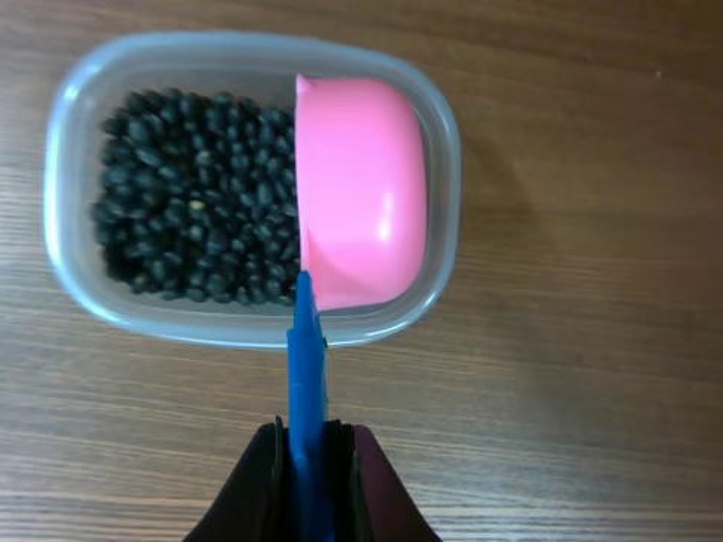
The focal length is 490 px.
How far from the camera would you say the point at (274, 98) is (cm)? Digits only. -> 21.1
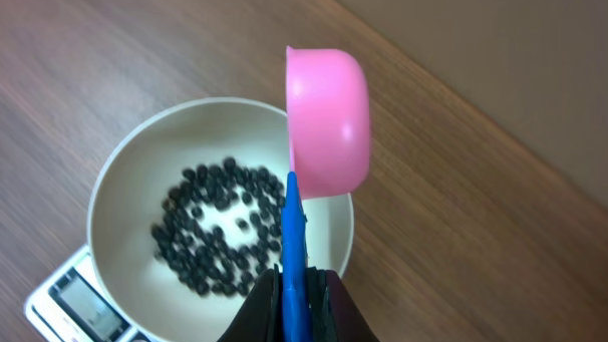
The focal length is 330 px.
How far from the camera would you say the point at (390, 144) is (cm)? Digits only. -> 37.5
